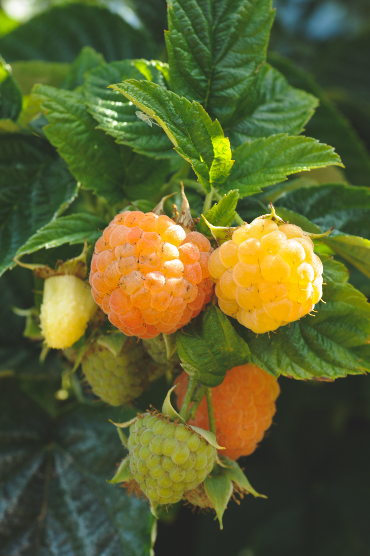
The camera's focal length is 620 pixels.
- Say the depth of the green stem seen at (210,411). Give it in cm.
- around 10.5 cm
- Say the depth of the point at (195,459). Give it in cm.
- around 10.0 cm
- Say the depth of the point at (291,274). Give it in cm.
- around 9.1 cm
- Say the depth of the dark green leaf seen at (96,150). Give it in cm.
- around 12.0 cm
